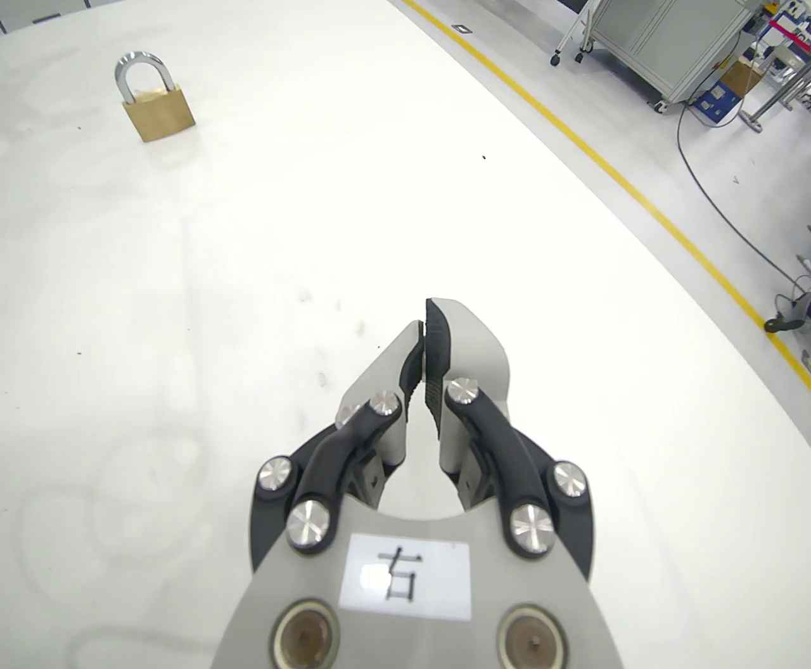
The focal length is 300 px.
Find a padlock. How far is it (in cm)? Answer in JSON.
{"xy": [155, 108], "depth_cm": 21.7}
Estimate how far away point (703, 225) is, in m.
1.540
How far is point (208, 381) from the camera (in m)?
0.173
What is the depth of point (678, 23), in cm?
171.7
